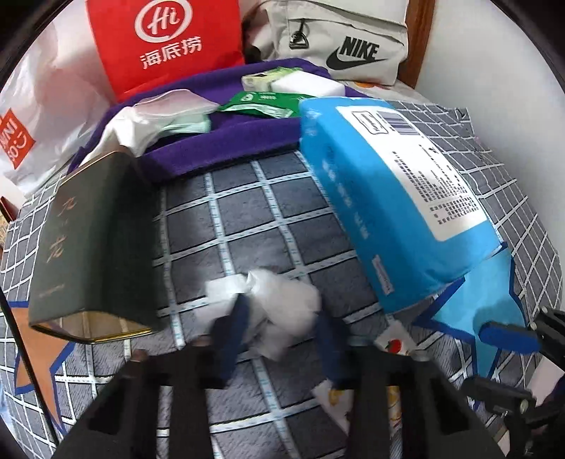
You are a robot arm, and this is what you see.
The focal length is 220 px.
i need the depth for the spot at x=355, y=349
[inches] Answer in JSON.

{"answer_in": 2.9}

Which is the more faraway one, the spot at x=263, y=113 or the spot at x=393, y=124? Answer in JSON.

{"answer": "spot at x=263, y=113"}

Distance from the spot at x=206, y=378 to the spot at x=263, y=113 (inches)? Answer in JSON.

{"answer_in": 8.9}

